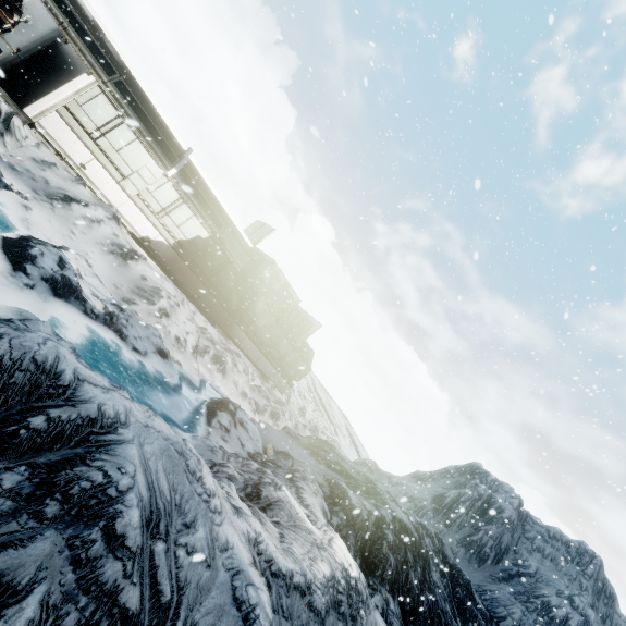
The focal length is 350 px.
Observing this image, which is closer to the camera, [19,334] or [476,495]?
[19,334]

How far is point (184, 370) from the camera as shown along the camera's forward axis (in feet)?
37.6

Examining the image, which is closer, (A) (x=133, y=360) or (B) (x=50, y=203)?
(A) (x=133, y=360)

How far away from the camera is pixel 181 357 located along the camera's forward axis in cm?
1163

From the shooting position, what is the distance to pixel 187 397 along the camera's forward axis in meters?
10.8

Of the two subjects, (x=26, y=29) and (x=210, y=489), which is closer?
(x=210, y=489)

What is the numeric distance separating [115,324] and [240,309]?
10807 millimetres

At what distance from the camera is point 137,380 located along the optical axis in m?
8.10

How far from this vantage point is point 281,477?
8832mm

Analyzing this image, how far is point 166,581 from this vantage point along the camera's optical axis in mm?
2220

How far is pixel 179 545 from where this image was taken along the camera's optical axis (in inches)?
97.5

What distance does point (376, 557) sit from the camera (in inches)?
403

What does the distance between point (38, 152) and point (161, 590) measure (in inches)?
570

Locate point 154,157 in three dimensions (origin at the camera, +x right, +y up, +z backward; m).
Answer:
(-6.61, 6.47, -14.47)

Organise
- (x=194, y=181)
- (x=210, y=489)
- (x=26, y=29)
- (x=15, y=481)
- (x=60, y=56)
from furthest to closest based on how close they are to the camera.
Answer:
1. (x=194, y=181)
2. (x=60, y=56)
3. (x=26, y=29)
4. (x=210, y=489)
5. (x=15, y=481)

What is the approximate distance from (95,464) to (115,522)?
15.4 inches

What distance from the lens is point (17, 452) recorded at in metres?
2.07

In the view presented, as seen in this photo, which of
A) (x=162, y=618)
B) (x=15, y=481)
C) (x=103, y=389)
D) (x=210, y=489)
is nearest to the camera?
(x=15, y=481)

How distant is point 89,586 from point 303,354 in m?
21.2

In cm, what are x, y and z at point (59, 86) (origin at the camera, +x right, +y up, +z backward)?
(-904, 806, -1242)

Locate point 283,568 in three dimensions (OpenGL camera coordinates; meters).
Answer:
(-0.30, -2.60, -3.56)

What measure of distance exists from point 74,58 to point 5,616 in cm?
1650

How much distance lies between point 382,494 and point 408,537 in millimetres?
1670
